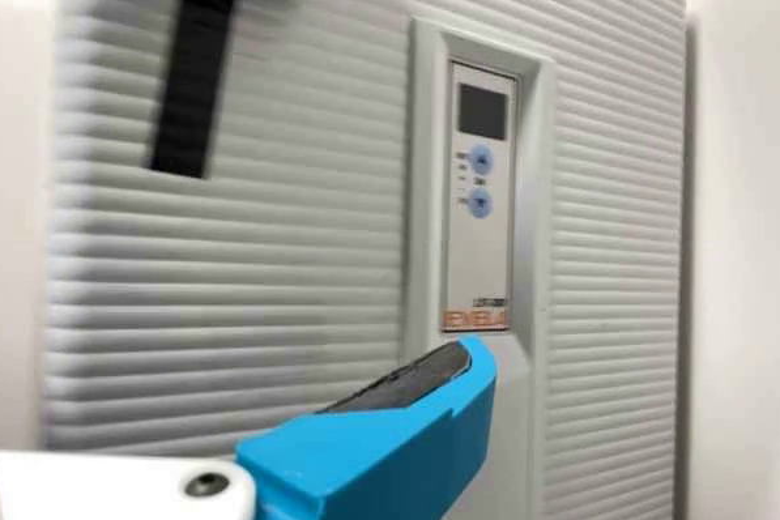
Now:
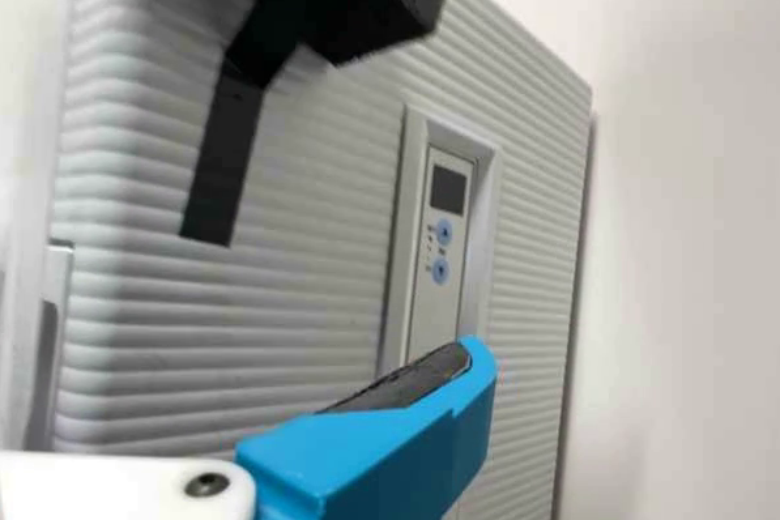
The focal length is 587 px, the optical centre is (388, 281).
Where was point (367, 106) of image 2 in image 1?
[362, 21]
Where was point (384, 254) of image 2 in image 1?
[400, 184]
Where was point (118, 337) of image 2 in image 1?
[89, 275]
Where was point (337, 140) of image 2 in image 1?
[327, 61]
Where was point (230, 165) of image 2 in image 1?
[200, 94]
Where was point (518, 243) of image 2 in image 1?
[587, 170]
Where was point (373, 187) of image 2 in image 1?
[377, 111]
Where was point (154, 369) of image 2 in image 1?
[131, 309]
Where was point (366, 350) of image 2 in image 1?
[387, 293]
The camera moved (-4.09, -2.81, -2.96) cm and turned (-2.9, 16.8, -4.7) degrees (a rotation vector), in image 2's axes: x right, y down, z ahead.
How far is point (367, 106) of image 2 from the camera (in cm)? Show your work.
Match in image 1: (362, 21)
Lens distortion: small
Corrected for the turn = (362, 21) rotated by (2.9, -16.8, 4.7) degrees = (204, -40)
Shift in x = 204 - 367 = -163 px
Pixels from centre = 204 - 388 = -184 px
Depth = (focal length · move right - pixels from centre · move ahead) / shift = (587 · (-4.09) - (-184) · (-2.96)) / (-163) = (-2400.83 - 544.64) / (-163) = -2945.47 / (-163) = 18.1 cm
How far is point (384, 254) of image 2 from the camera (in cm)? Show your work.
Match in image 1: (400, 184)
Lens distortion: small
Corrected for the turn = (400, 184) rotated by (2.9, -16.8, 4.7) degrees = (233, 143)
Shift in x = 233 - 384 = -151 px
Pixels from centre = 233 - 388 = -155 px
Depth = (focal length · move right - pixels from centre · move ahead) / shift = (587 · (-4.09) - (-155) · (-2.96)) / (-151) = (-2400.83 - 458.8) / (-151) = -2859.63 / (-151) = 18.9 cm
